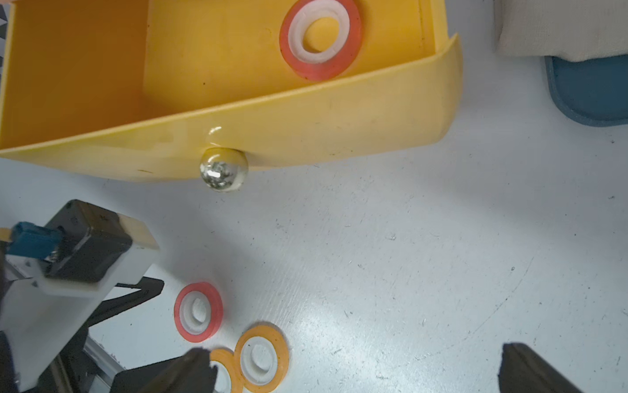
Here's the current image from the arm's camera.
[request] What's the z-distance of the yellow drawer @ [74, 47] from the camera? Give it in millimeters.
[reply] Approx. 193 mm
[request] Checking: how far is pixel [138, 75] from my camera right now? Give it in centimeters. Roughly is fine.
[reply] Approx. 23 cm
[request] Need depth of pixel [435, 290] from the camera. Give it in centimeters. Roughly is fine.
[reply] Approx. 24 cm
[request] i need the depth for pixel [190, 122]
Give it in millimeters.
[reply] Approx. 122 mm
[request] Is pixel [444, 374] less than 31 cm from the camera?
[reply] Yes
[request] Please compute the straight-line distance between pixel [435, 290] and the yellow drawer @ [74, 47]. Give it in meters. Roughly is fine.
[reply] Approx. 0.30 m
